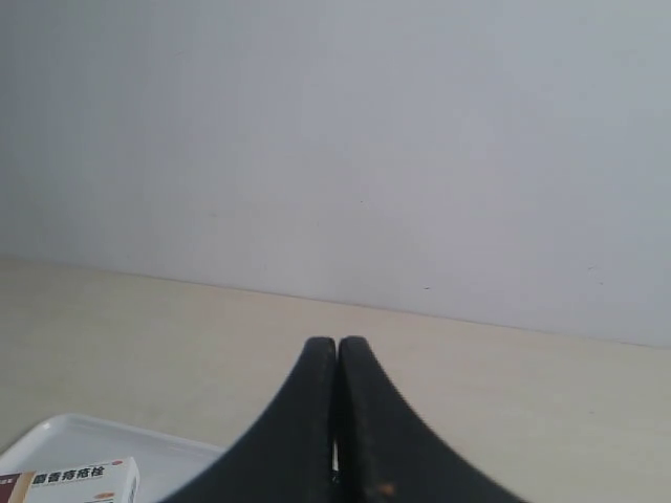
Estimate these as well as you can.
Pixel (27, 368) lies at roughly 0.619 metres from the camera.
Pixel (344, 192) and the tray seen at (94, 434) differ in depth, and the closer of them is the tray seen at (94, 434).
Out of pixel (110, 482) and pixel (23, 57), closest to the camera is pixel (110, 482).
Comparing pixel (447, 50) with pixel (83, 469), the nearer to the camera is pixel (83, 469).
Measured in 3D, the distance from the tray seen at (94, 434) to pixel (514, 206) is 0.505 metres.
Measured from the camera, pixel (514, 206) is 0.590 metres away.
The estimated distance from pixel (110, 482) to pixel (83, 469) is 0.033 metres.
